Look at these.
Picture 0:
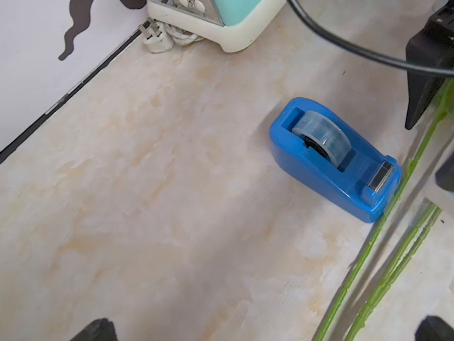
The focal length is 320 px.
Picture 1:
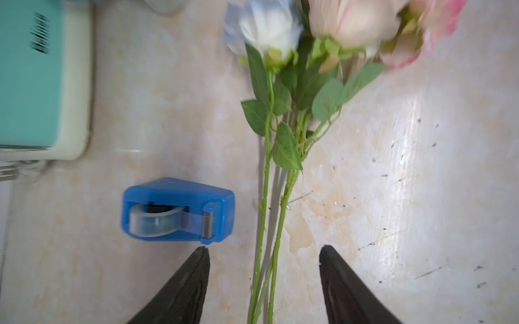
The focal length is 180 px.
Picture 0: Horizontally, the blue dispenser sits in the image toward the right.
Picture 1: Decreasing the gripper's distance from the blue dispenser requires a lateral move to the left.
